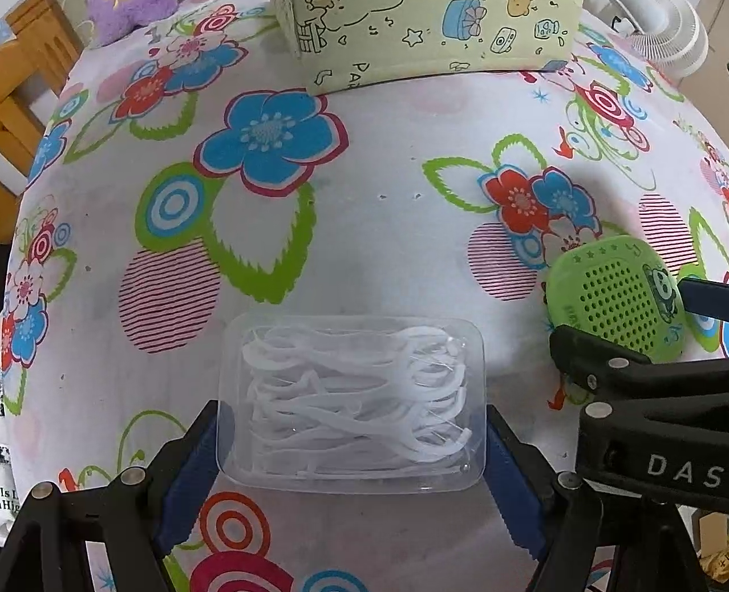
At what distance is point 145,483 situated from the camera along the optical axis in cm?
6.2

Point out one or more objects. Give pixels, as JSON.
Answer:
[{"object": "white fan", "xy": [656, 30]}]

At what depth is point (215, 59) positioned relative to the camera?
0.718 feet

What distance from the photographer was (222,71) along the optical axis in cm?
21.0

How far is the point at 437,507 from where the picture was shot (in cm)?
11.3

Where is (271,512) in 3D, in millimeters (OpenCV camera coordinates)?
(-35, 83, 112)

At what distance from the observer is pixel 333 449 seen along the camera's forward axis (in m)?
0.101

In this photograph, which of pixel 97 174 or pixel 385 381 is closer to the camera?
pixel 385 381

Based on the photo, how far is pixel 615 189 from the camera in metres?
0.168

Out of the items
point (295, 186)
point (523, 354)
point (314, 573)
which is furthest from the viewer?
point (295, 186)

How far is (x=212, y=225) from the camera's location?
6.22 inches

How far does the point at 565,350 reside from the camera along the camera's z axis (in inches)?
4.72

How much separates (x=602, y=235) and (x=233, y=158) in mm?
206

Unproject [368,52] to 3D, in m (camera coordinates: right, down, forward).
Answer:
(0.004, -0.141, 0.167)

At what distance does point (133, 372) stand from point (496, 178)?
202mm

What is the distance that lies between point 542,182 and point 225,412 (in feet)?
0.608

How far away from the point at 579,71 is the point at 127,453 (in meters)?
0.414

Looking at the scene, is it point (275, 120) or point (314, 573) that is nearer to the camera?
point (314, 573)
